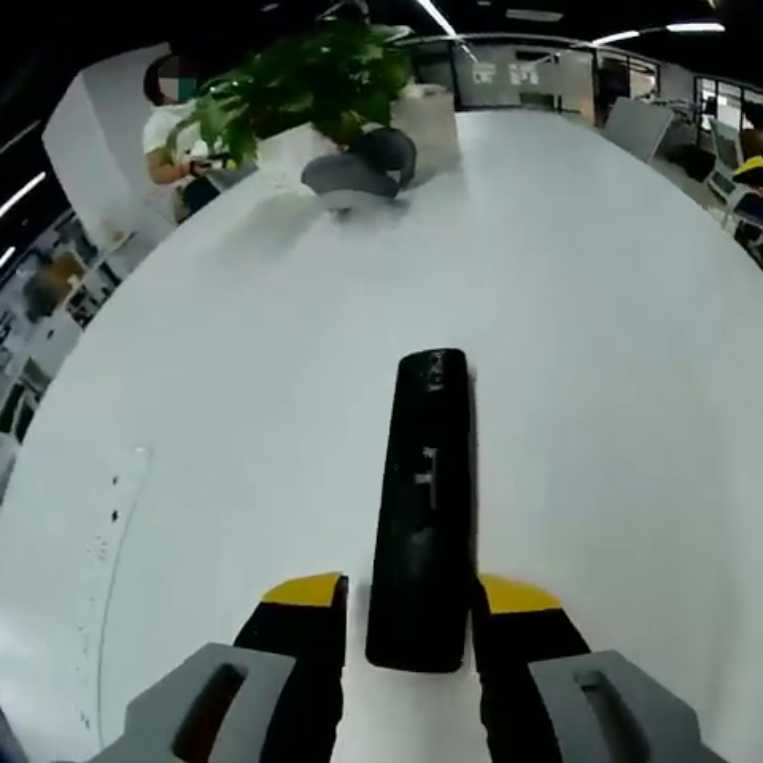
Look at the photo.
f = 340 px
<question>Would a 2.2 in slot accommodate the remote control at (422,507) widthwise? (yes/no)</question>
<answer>Yes.</answer>
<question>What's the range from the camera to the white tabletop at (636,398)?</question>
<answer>6.8 in.</answer>
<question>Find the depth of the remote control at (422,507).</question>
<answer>5.5 in.</answer>
